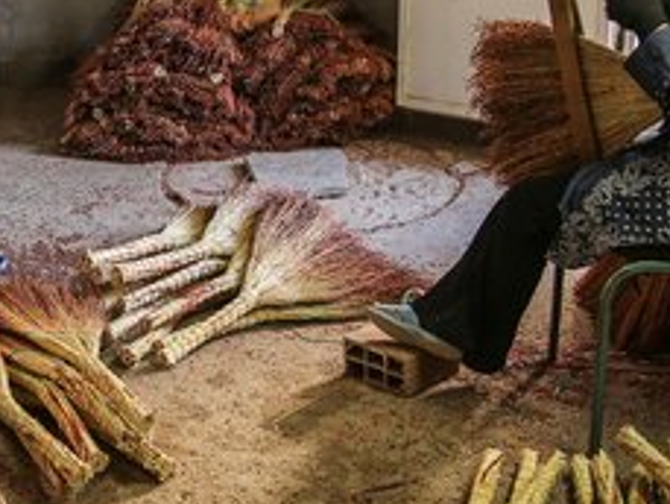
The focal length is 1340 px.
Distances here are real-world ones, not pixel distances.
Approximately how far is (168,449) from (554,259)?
114 centimetres

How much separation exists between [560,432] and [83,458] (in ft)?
4.19

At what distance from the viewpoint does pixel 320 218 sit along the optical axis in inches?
182

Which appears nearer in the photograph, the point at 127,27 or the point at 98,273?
the point at 98,273

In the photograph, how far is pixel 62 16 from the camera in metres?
6.88

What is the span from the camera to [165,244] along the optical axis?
15.1 feet

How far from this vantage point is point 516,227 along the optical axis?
3.62 meters

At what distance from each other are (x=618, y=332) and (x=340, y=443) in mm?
1035

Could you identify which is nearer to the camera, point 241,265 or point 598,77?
point 598,77

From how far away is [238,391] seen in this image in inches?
155

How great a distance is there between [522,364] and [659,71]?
115 cm

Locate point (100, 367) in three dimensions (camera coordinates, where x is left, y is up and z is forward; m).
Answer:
(0.64, -0.32, 3.68)

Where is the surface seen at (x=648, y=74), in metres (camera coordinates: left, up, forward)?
(-0.74, 0.42, 3.27)

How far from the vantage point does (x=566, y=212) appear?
3515 mm

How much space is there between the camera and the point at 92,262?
4.48 meters

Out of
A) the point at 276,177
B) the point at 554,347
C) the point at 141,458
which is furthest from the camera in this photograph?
the point at 276,177

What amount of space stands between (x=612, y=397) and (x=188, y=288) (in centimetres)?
138

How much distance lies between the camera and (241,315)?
4.25 metres

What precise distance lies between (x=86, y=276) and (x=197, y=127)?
1.53 metres

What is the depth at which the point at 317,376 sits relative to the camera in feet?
13.2

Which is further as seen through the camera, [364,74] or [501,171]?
[364,74]

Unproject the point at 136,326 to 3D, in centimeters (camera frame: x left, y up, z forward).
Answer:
(61, -23, 412)

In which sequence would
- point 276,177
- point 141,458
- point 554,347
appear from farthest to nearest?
point 276,177
point 554,347
point 141,458
